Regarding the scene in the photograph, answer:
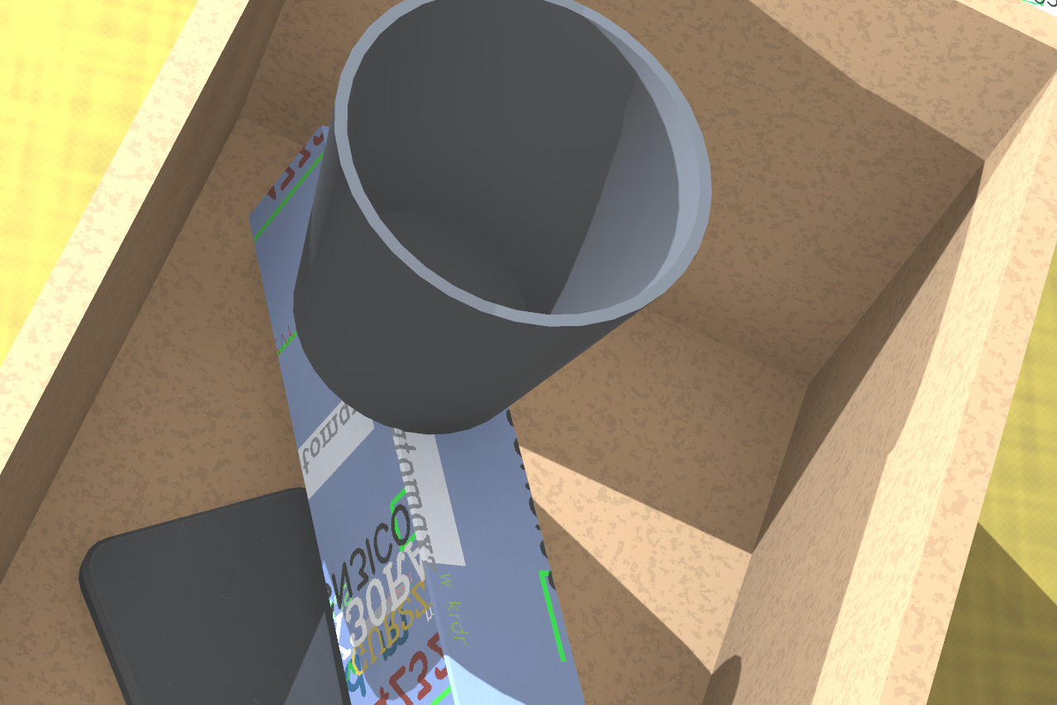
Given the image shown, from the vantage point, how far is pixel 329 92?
2.662 feet

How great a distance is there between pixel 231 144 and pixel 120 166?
217 mm

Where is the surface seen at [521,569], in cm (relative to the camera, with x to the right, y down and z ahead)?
(-0.2, 5.3, 72.3)

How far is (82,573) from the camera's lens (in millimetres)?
740

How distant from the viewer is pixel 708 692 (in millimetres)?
783

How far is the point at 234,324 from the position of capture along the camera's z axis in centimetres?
79.8

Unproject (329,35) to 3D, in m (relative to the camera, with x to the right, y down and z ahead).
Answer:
(-0.054, -0.086, 0.792)

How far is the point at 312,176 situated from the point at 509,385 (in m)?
0.111

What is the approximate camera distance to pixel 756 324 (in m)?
0.832

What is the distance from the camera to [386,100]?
2.316 ft

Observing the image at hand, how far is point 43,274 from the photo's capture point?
2.595 ft

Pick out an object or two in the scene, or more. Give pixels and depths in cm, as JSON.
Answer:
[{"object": "cup", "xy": [493, 201], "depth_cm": 74.7}]

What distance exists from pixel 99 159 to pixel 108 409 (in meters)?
0.080

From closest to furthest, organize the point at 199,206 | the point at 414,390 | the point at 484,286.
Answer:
the point at 414,390
the point at 484,286
the point at 199,206

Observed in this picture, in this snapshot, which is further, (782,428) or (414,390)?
(782,428)

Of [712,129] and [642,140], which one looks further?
[712,129]

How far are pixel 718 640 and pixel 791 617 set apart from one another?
7.4cm

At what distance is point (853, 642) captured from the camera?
64.8 centimetres
